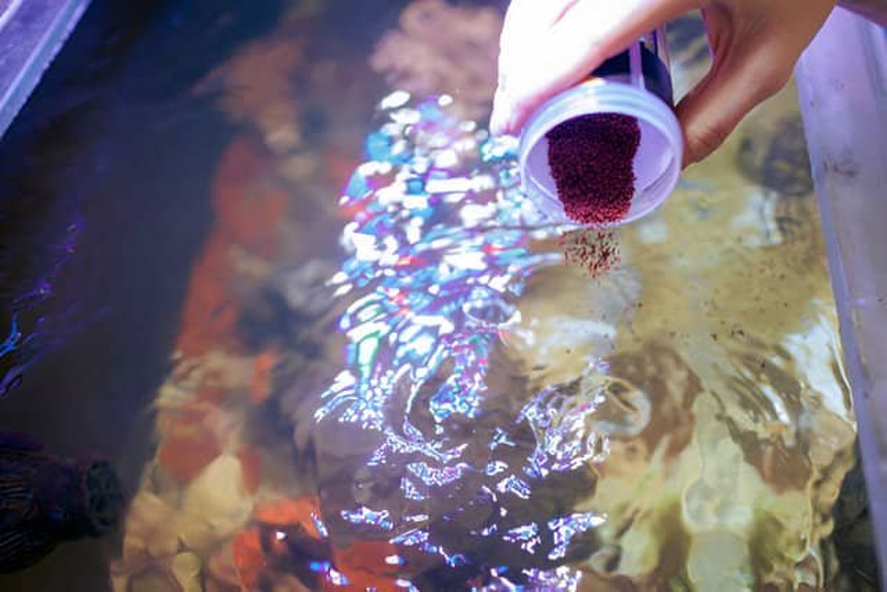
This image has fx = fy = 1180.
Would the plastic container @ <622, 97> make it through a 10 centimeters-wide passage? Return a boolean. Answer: true
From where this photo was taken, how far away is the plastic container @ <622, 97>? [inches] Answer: The plastic container @ <622, 97> sits about 14.9 inches away.
